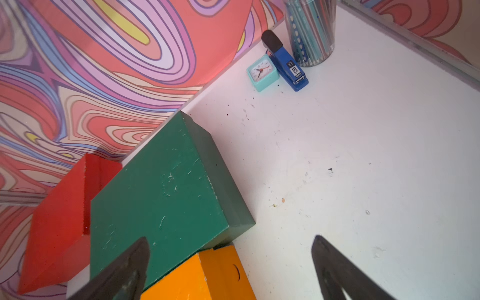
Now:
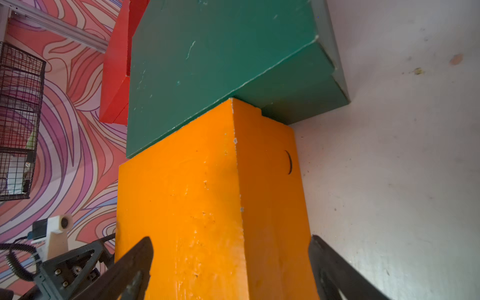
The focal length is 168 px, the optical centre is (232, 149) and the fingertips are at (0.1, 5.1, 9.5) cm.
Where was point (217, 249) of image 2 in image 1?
out of view
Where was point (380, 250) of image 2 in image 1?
out of view
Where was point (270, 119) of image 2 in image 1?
[219, 248]
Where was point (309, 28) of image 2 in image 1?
[225, 222]
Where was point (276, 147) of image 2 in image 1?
[227, 265]
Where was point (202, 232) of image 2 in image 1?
out of view
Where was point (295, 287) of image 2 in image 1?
out of view
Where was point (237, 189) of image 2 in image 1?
out of view
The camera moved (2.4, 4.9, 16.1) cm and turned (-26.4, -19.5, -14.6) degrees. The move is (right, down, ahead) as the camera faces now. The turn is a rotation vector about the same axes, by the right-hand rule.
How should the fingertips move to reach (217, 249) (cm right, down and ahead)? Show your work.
Same point in image 1: out of view, so can't triangulate
Estimated depth ≈ 13.0 cm
Right of the camera ≈ -1.2 cm
Down from the camera ≈ 7.2 cm
From the fingertips = (right, down, depth) − fingertips = (-1.2, 7.2, 13.0) − (0.1, 5.1, 9.5) = (-1.3, 2.1, 3.5) cm
Between the fingers? no
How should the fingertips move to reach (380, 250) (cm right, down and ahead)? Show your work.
Same point in image 1: out of view, so can't triangulate
Estimated depth ≈ 15.0 cm
Right of the camera ≈ 13.3 cm
Down from the camera ≈ 8.4 cm
From the fingertips = (right, down, depth) − fingertips = (13.3, 8.4, 15.0) − (0.1, 5.1, 9.5) = (13.2, 3.3, 5.5) cm
Between the fingers? no
